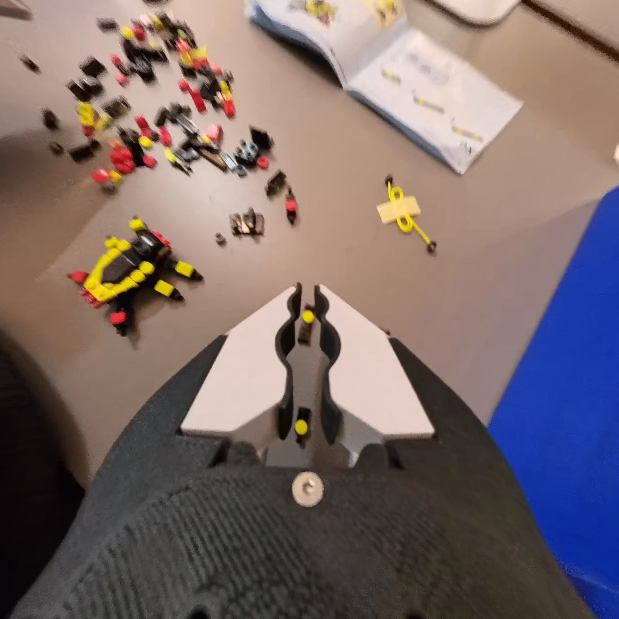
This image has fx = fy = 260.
Depth to point (328, 219), please. Use m. -> 0.213 m
Tell me how far into the scene point (48, 199) sits, measured from the camera. Use m. -> 0.208 m
Estimate the distance between the camera and point (223, 17). Use m. -> 0.258 m
How far back from the lens is point (429, 50) (m)? -> 0.253 m
nearer the camera? point (290, 229) or point (598, 81) -> point (290, 229)
Tell me the distance from the viewpoint to point (26, 301). Use m. -> 0.189 m
How far is point (48, 199) to point (328, 219) (m)? -> 0.225 m
